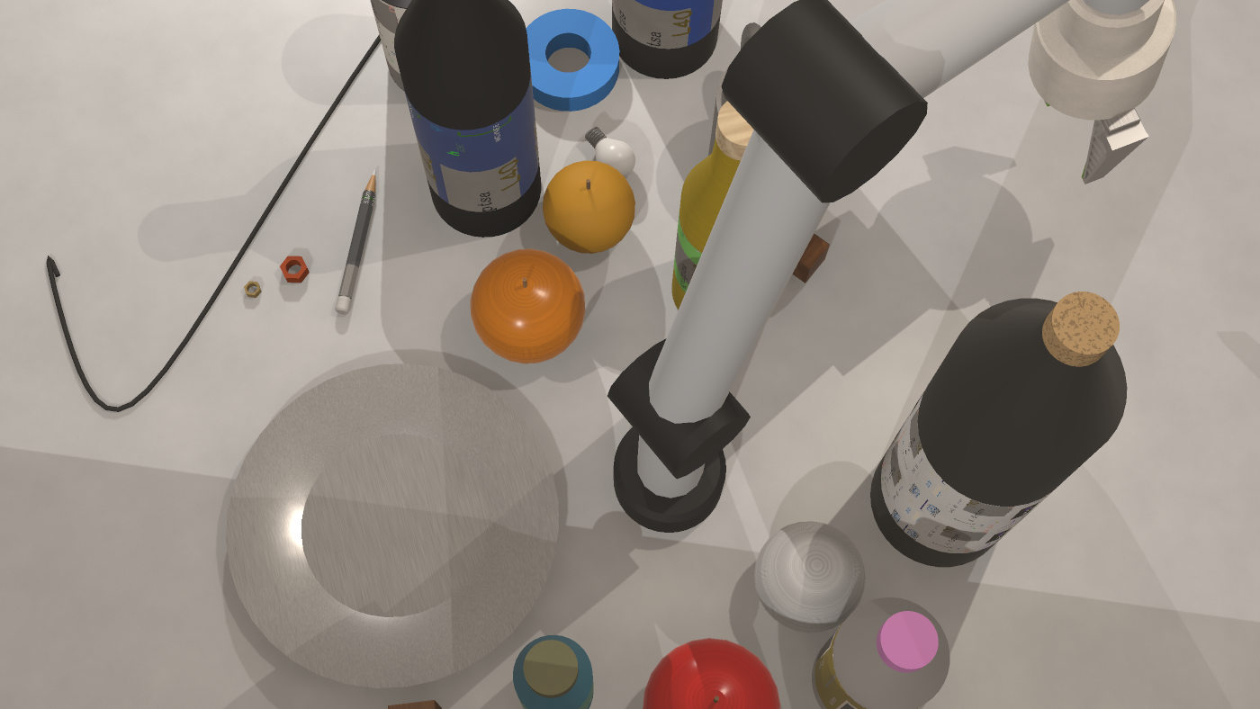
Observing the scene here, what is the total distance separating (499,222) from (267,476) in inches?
8.83

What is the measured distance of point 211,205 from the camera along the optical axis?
1.013 meters

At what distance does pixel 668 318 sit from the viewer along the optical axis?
0.989 m

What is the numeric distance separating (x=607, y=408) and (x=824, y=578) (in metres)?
0.191

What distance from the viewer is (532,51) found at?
1.036 m

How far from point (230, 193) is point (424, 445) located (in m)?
0.229

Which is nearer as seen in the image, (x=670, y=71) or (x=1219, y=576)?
(x=1219, y=576)

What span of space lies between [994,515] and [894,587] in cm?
14.0

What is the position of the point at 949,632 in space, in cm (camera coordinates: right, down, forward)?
(19.8, 17.2, 91.9)

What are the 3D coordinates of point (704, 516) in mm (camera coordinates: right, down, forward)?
(46, 101, 924)

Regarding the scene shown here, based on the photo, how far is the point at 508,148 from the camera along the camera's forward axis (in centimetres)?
90.5

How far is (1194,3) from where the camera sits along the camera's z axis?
3.540 ft

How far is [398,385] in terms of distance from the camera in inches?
37.67

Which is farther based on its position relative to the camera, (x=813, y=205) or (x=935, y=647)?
(x=935, y=647)

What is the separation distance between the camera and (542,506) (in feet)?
3.051

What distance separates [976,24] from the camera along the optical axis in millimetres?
590

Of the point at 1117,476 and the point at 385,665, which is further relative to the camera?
the point at 1117,476
